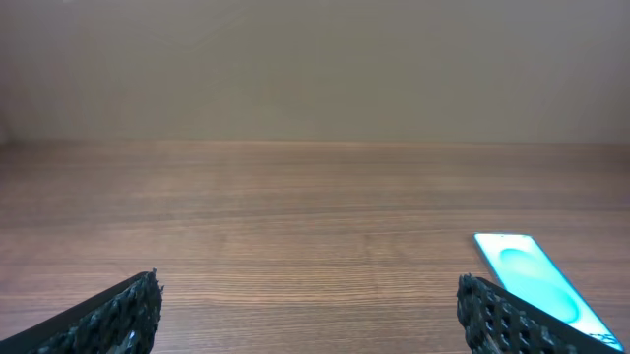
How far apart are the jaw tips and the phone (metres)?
Estimated at 0.325 m.
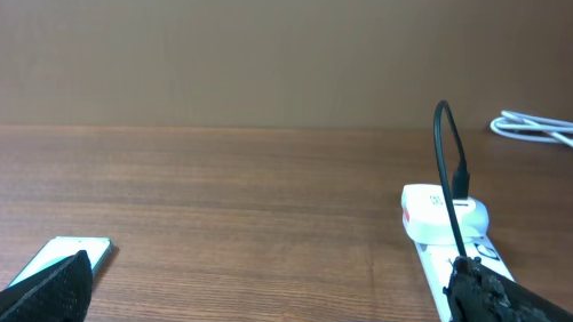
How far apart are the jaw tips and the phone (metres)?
Estimated at 0.354 m.
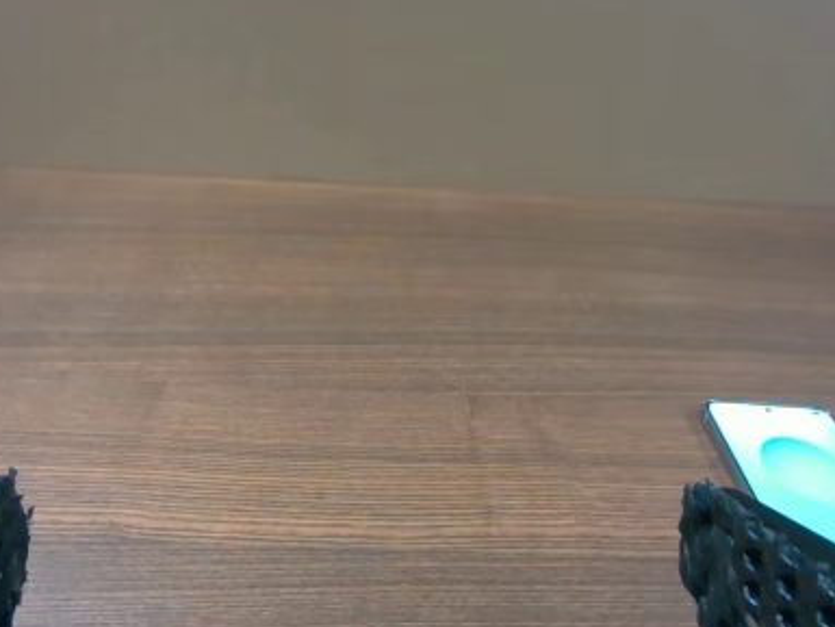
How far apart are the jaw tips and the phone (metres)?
Estimated at 0.335 m.
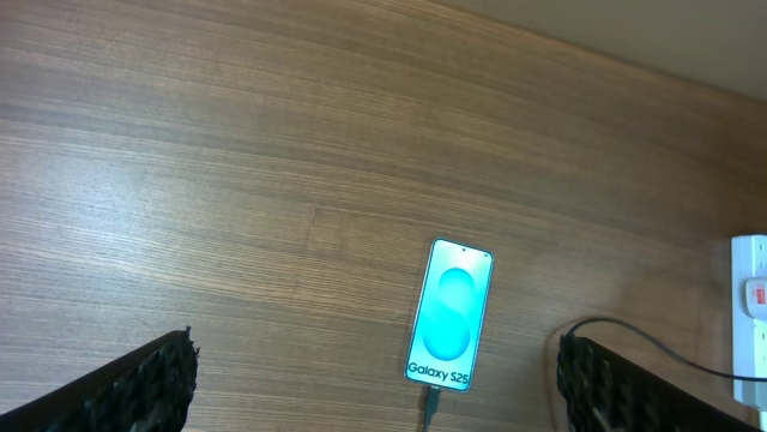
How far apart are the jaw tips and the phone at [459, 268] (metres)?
Estimated at 0.330 m.
